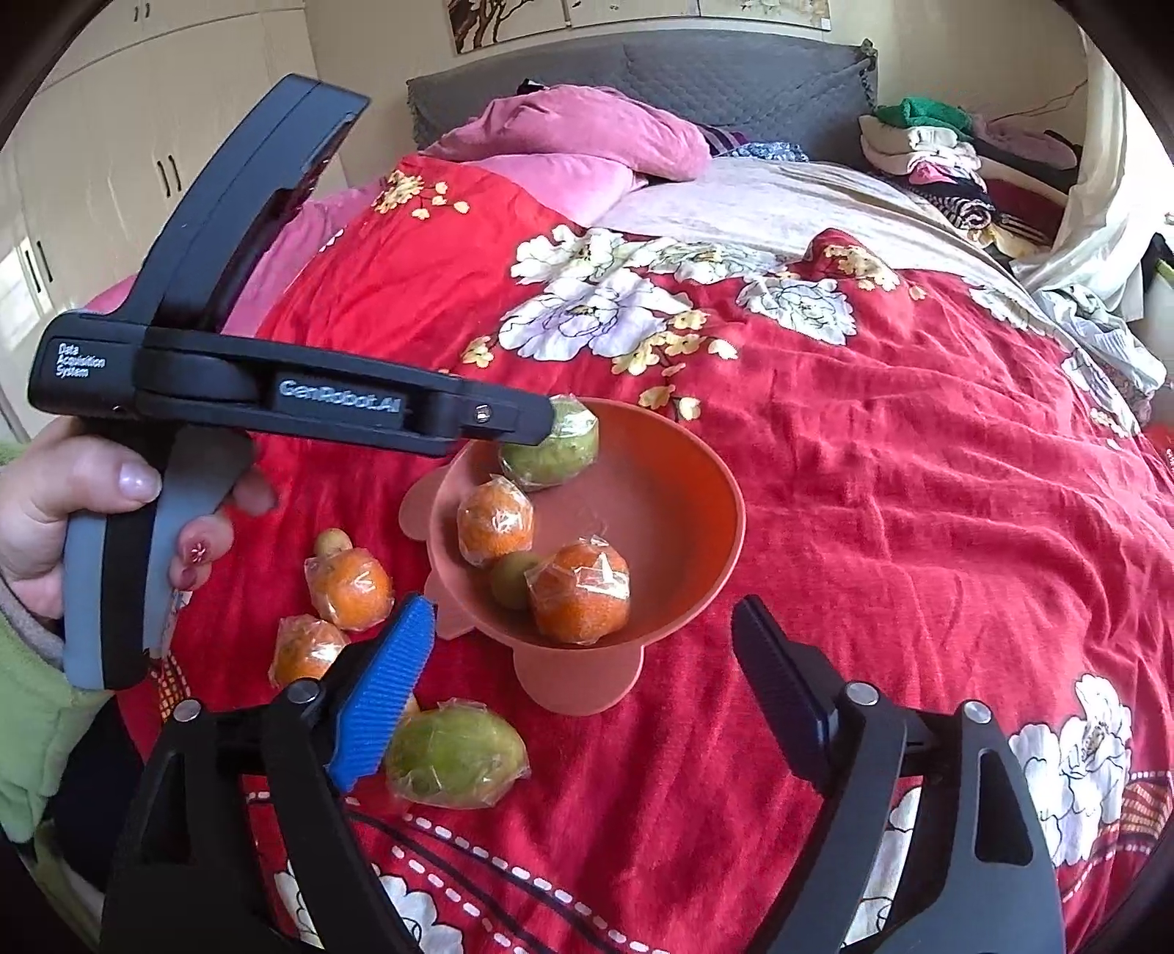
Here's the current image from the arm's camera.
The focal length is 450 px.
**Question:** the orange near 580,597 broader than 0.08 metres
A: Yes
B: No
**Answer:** B

